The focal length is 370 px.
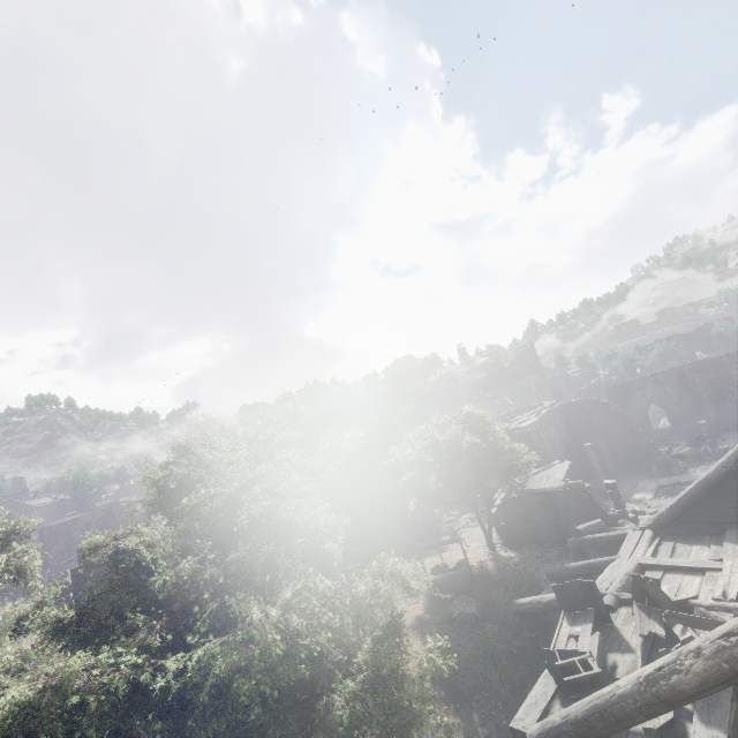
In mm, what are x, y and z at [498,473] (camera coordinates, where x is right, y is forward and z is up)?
(6383, 18156, -5135)

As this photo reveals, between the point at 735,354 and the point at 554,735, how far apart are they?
42.9 m

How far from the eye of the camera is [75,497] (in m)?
59.6

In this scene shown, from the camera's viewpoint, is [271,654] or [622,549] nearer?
[271,654]

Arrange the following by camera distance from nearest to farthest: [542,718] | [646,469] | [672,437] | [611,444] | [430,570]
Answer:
1. [542,718]
2. [430,570]
3. [646,469]
4. [611,444]
5. [672,437]

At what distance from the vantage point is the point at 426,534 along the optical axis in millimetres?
29156

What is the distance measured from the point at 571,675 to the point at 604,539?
7.68 m

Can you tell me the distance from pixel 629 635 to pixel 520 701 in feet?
14.4

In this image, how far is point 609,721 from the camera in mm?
4969

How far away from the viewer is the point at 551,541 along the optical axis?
60.3 feet

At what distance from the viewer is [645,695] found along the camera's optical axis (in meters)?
4.64

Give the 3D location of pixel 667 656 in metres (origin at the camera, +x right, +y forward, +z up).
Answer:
(3.73, 4.62, -3.60)

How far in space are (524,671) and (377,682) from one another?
23.2 ft

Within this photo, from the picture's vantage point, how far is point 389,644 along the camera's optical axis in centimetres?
641

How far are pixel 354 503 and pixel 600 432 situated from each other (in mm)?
25071

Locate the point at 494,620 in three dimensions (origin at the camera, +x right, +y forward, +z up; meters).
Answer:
(4.49, 13.24, -9.04)

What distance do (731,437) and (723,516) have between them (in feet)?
98.4

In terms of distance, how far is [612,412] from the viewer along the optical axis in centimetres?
3303

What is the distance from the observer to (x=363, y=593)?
6.51 m

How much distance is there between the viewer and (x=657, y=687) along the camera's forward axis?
4539mm

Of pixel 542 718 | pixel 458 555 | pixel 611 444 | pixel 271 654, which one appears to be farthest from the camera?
pixel 611 444

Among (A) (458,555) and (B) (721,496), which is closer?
(B) (721,496)

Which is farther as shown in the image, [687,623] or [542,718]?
[687,623]
